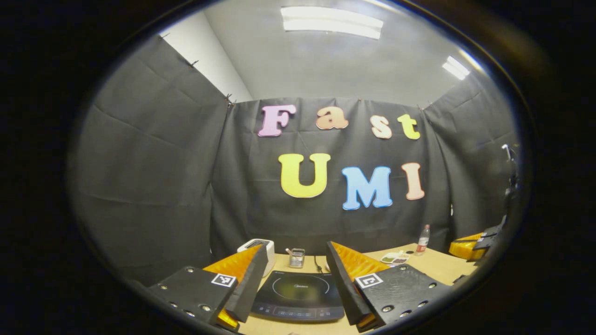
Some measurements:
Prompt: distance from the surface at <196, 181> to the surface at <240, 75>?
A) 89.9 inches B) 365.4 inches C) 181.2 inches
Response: A

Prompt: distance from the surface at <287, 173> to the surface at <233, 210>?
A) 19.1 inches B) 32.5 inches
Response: A

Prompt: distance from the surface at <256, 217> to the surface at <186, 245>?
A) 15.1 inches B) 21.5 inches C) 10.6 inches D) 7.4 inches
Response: B

